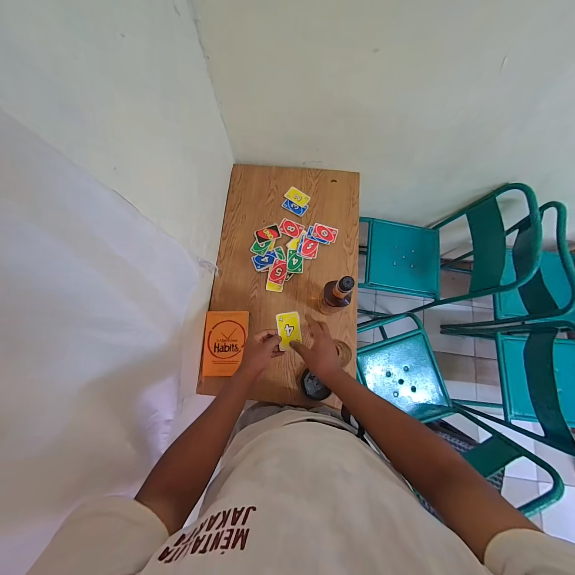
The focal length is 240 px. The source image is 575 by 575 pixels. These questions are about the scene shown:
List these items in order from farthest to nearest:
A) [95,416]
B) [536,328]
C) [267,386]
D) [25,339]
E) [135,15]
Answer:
1. [536,328]
2. [267,386]
3. [135,15]
4. [95,416]
5. [25,339]

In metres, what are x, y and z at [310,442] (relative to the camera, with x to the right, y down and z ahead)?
(0.033, 0.224, 0.351)

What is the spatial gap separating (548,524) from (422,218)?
1.769 meters

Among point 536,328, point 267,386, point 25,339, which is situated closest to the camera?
point 25,339

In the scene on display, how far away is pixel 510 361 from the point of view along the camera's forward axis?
0.966 metres

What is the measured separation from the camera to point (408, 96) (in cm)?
69.0

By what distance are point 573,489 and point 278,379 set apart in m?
1.763

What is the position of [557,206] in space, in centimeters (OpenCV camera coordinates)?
(86.2, -25.9, 78.0)

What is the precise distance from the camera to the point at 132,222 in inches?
13.69

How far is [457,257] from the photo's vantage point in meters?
1.364

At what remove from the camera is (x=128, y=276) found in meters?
0.336

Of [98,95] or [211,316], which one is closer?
[98,95]

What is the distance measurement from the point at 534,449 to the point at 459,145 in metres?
1.600

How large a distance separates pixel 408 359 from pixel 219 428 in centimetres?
82.9

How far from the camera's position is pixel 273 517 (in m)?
0.213

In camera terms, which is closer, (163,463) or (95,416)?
(95,416)

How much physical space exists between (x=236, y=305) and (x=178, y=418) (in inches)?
13.55

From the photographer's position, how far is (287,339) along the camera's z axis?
587 millimetres

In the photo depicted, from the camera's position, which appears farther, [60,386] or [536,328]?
[536,328]

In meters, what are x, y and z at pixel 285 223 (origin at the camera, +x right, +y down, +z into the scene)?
(-0.007, -0.225, 0.854)

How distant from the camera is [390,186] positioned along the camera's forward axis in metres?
0.865

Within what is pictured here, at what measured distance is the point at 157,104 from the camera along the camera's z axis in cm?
42.6

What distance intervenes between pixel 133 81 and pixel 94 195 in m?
0.220
